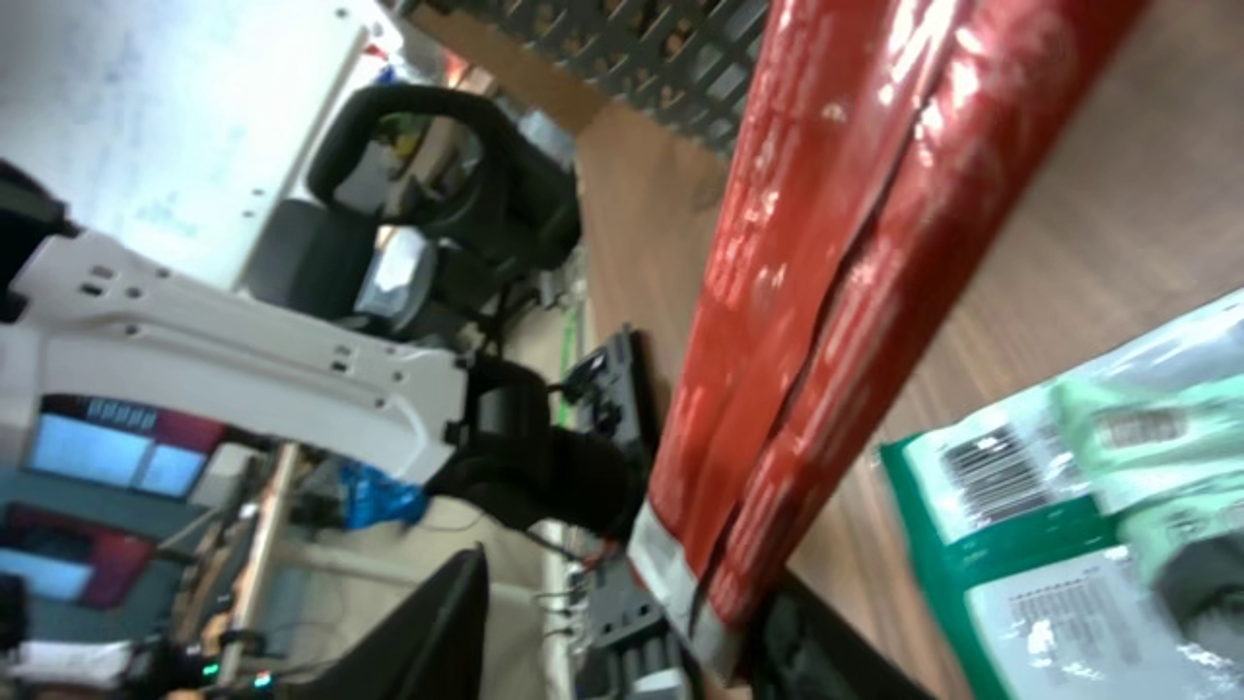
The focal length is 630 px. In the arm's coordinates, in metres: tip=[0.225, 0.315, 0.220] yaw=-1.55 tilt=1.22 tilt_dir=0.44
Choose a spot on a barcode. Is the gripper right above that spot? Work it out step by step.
Barcode: at (996, 475)
Where the gripper would land: (1085, 692)
Error right in the picture ≈ -0.004 m
Error up in the picture ≈ 0.081 m
Picture right, in the arm's axes = (cos(yaw), sin(yaw)) = (cos(-1.55), sin(-1.55)) = (0.021, -1.000)
Picture up, in the arm's axes = (-sin(yaw), cos(yaw)) = (1.000, 0.021)
Move = error right · picture right + error up · picture up = -0.004 · (0.021, -1.000) + 0.081 · (1.000, 0.021) = (0.081, 0.006) m
New position = tip + move = (0.225, 0.315) + (0.081, 0.006) = (0.306, 0.321) m
Length of the move = √(0.081² + 0.006²) = 0.081 m
Lined up (within 0.02 m)? 0.081 ≥ 0.02, so no
